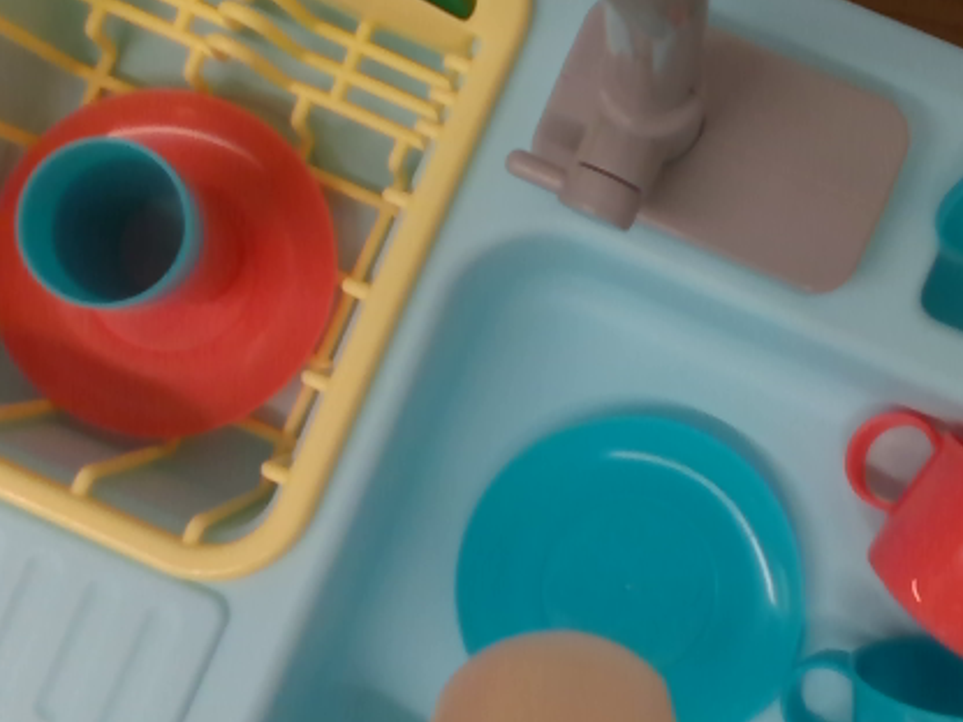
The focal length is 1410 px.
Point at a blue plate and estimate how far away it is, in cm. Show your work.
Position in the image: (635, 533)
Endpoints: (486, 492), (800, 635)
Size in pixels = √((800 − 486)² + (635 − 492)²) = 345 px
Physical size ≈ 9.7 cm
Distance from the camera = focal length × physical size / size in pixels = 1410 × 9.7 / 345 = 39.6 cm
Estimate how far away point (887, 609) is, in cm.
40.2
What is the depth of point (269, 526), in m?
0.349
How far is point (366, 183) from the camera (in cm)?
41.4
